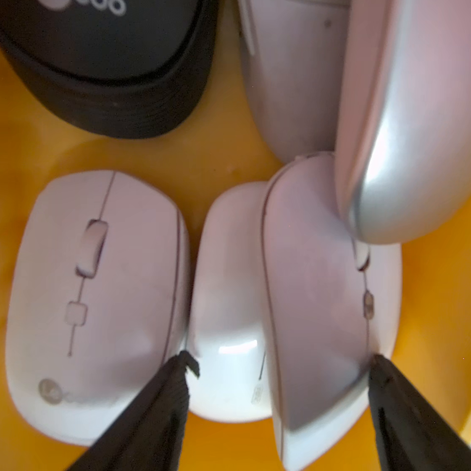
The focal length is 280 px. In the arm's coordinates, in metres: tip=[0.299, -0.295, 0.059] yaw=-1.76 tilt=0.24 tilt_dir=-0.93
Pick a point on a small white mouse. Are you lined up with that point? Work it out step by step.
Small white mouse: pixel (334, 279)
Going straight down, the gripper lands at: (277, 374)
Offset right in the picture: about 0.016 m
Offset up in the picture: about 0.035 m
Picture right, in the arm's axes = (cos(yaw), sin(yaw)) = (cos(-1.76), sin(-1.76)) = (-0.188, -0.982)
Picture up, in the arm's axes = (-sin(yaw), cos(yaw)) = (0.982, -0.188)
Move = offset right * picture right + offset up * picture up = 0.016 * (-0.188, -0.982) + 0.035 * (0.982, -0.188) = (0.031, -0.022) m
Goal = tip + move = (0.299, -0.295) + (0.031, -0.022) = (0.330, -0.317) m
Distance to move = sqrt(0.031^2 + (-0.022)^2) = 0.038 m
Lined up (within 0.02 m)? 0.038 >= 0.02, so no
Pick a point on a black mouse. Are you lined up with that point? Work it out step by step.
Black mouse: pixel (104, 35)
Going straight down, the gripper lands at: (277, 374)
Offset right in the picture: about -0.043 m
Offset up in the picture: about 0.097 m
Picture right, in the arm's axes = (cos(yaw), sin(yaw)) = (cos(-1.76), sin(-1.76)) = (-0.188, -0.982)
Picture up, in the arm's axes = (-sin(yaw), cos(yaw)) = (0.982, -0.188)
Move = offset right * picture right + offset up * picture up = -0.043 * (-0.188, -0.982) + 0.097 * (0.982, -0.188) = (0.103, 0.024) m
Goal = tip + move = (0.299, -0.295) + (0.103, 0.024) = (0.402, -0.271) m
Distance to move = sqrt(0.103^2 + 0.024^2) = 0.106 m
Lined up (within 0.02 m)? 0.106 >= 0.02, so no
